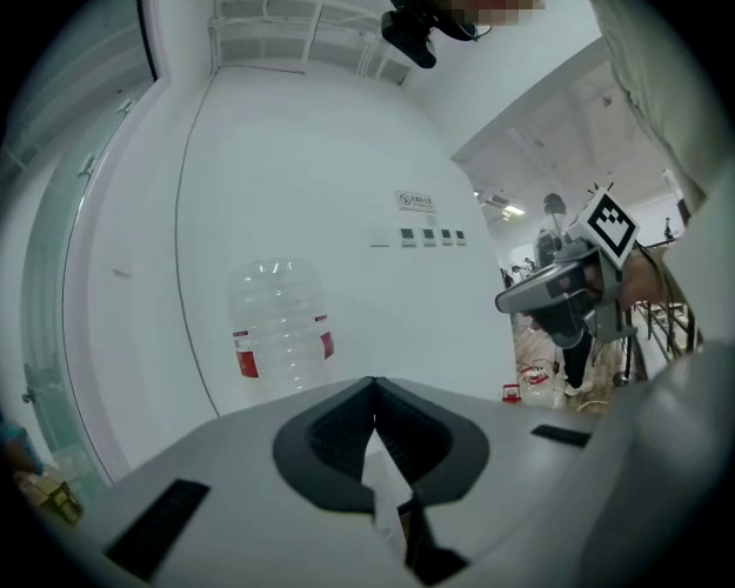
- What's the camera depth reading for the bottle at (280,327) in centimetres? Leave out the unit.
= 34.2
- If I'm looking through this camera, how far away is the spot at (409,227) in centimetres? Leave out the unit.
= 83.7
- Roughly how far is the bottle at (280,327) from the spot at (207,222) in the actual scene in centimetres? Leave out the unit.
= 55.5
